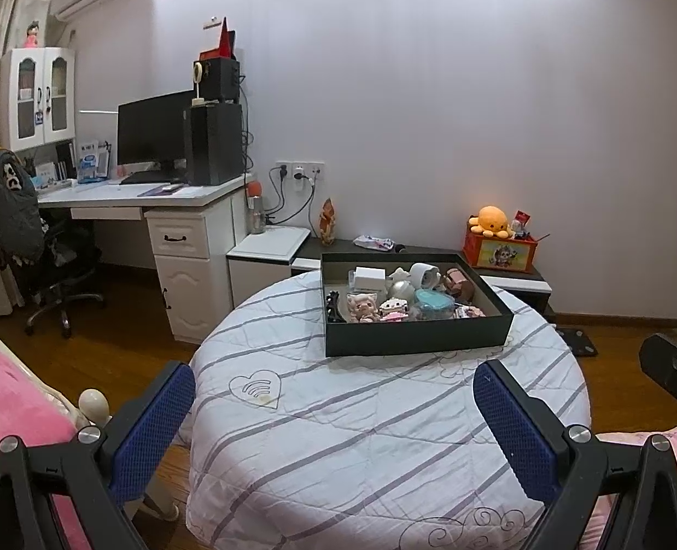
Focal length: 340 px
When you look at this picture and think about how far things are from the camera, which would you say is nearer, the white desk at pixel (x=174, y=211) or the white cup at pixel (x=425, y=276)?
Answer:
white cup
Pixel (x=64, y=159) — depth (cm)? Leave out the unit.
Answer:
173.7
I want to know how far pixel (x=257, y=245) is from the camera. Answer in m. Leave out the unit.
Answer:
1.544
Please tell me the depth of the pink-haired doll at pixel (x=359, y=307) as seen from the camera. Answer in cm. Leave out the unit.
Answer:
49.5
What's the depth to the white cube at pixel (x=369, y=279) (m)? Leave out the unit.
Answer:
0.546
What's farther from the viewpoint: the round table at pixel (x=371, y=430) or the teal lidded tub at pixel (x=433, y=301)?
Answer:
teal lidded tub
